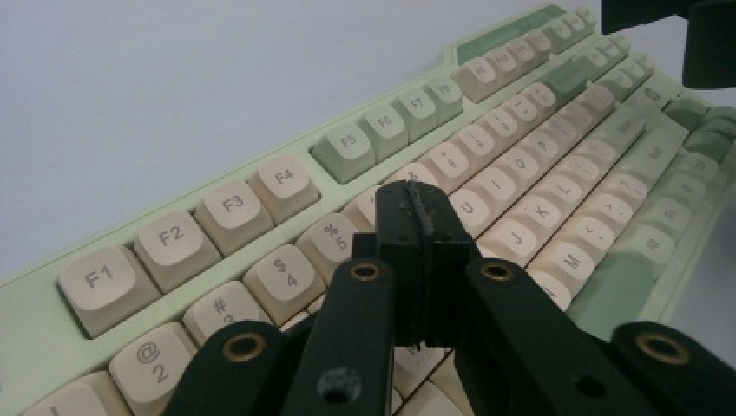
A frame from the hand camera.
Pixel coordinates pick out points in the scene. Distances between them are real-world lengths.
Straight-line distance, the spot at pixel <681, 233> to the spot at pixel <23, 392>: 0.217 m.
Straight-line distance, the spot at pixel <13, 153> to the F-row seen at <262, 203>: 0.121 m.
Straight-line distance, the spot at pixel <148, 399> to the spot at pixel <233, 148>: 0.118 m.
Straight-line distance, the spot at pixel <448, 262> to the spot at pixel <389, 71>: 0.184 m.
